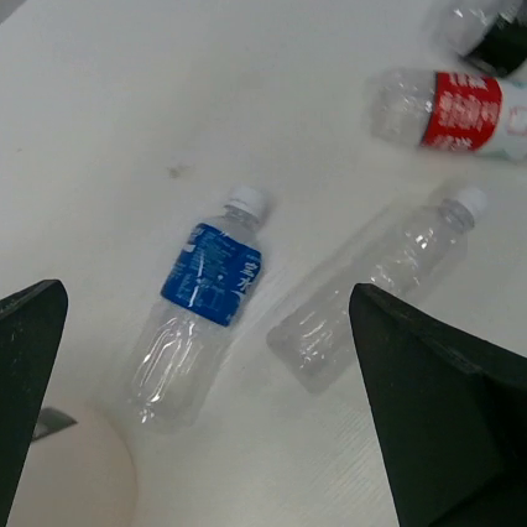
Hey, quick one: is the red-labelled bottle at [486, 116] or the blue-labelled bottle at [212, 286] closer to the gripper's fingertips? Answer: blue-labelled bottle
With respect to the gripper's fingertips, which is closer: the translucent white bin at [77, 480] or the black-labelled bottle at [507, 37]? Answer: translucent white bin
